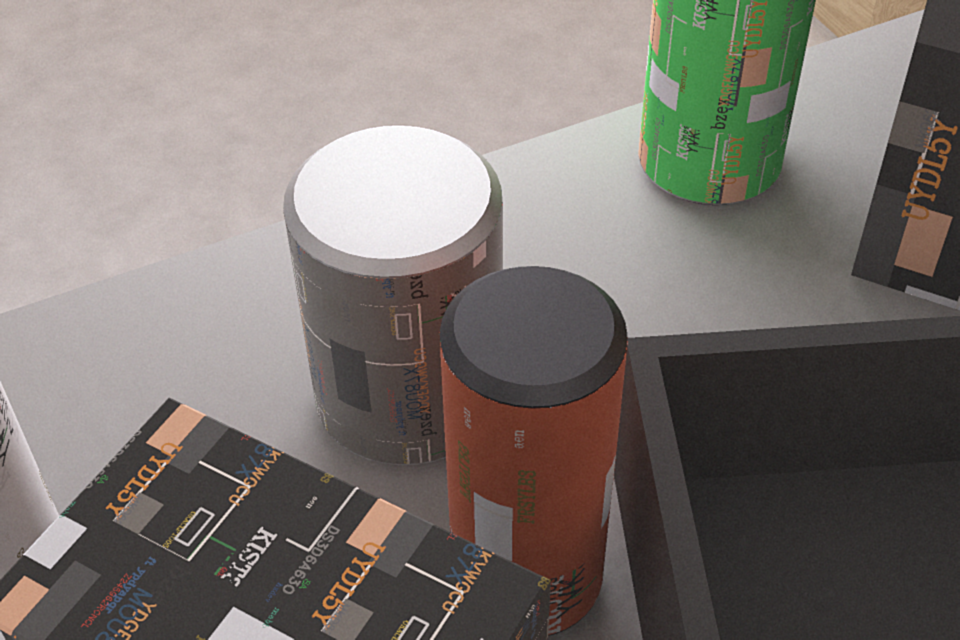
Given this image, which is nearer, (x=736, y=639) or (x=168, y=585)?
(x=168, y=585)

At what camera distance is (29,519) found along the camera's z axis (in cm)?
40.2

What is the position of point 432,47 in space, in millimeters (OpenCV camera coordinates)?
(-79, -453, 2220)

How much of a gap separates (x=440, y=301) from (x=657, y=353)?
7.4 cm

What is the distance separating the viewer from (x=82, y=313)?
0.561m

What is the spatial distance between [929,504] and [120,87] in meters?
1.883

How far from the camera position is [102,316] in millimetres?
560

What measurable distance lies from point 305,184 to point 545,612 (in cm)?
21.5

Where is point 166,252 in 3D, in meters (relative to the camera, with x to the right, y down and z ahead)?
(-0.447, -0.096, 1.902)

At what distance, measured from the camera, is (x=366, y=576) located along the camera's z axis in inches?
10.69

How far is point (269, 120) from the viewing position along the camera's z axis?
6.880 feet

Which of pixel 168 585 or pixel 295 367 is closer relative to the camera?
pixel 168 585

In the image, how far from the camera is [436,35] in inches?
88.27

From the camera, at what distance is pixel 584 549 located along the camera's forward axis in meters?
0.422

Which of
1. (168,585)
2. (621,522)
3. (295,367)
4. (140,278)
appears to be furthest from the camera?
(140,278)

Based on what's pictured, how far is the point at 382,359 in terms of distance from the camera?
0.456 m

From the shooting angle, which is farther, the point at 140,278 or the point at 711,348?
the point at 140,278

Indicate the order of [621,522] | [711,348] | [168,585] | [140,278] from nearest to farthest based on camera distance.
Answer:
[168,585], [711,348], [621,522], [140,278]

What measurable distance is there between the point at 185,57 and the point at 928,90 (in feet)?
6.141

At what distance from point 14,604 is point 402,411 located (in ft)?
0.723

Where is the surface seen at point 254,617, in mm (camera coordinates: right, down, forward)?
(-45, 59, 266)

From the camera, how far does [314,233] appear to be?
434 millimetres

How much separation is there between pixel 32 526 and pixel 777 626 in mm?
246
